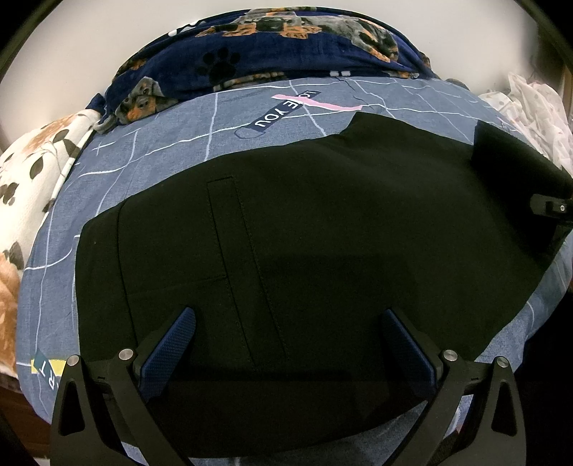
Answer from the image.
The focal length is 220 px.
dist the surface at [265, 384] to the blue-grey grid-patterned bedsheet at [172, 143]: 27.2 centimetres.
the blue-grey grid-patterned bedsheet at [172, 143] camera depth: 22.8 centimetres.
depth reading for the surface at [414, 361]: 6.8 centimetres.
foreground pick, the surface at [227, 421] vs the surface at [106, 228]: The surface at [227, 421].
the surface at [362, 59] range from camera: 30.6 centimetres.
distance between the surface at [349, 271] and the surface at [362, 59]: 44.3 centimetres.
